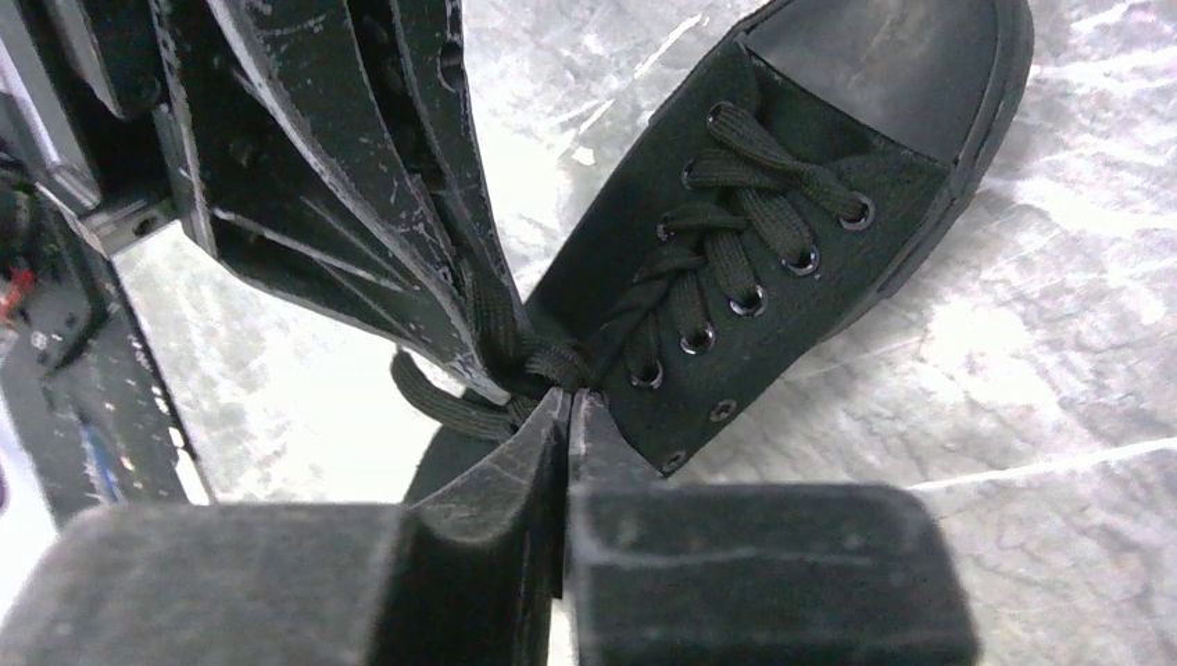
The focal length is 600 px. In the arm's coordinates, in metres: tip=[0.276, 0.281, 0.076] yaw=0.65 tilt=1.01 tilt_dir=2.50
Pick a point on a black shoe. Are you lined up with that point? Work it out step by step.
Black shoe: at (782, 200)
Spot straight below the gripper: (661, 398)
Error right in the picture ≈ 0.048 m
Error up in the picture ≈ 0.051 m
Picture right, in the arm's axes = (cos(yaw), sin(yaw)) = (cos(0.65), sin(0.65)) = (0.796, 0.605)
Picture up, in the arm's axes = (-sin(yaw), cos(yaw)) = (-0.605, 0.796)
Move = error right × picture right + error up × picture up = 0.048 × (0.796, 0.605) + 0.051 × (-0.605, 0.796) = (0.007, 0.070) m
Target = tip + move = (0.276, 0.281) + (0.007, 0.070) = (0.283, 0.351) m
Length of the move = √(0.007² + 0.070²) = 0.070 m
Lined up (within 0.02 m)? 0.070 ≥ 0.02, so no
